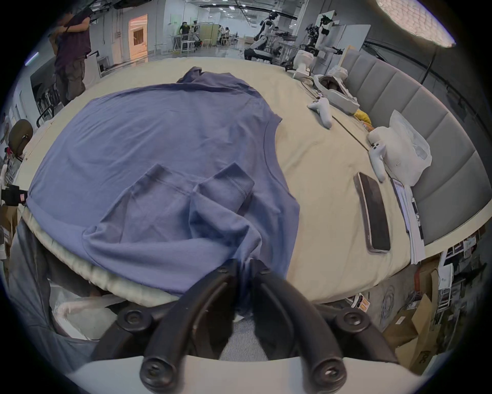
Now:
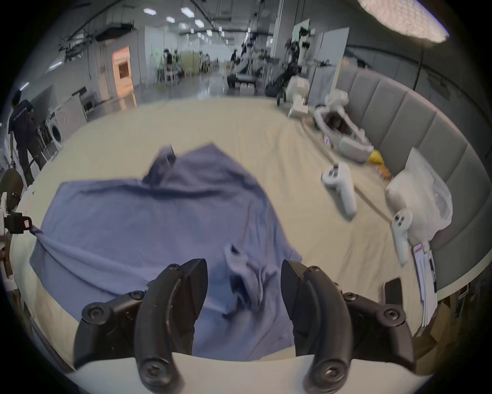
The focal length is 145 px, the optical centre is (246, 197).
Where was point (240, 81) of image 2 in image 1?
[257, 56]
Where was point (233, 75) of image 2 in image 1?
[251, 50]
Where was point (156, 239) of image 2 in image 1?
[181, 104]
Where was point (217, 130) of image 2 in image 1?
[232, 72]
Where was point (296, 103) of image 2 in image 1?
[300, 68]
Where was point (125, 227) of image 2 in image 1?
[158, 102]
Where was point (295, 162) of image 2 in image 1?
[288, 94]
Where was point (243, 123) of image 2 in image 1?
[253, 72]
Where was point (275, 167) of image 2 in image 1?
[272, 92]
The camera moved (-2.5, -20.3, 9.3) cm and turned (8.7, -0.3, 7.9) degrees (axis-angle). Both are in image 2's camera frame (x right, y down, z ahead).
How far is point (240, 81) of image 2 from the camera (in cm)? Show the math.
In image 1: (257, 56)
Lens distortion: too large to triangulate
Depth ≈ 269.9 cm
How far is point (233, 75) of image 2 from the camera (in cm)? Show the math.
In image 1: (251, 50)
Lens distortion: too large to triangulate
Depth ≈ 268.9 cm
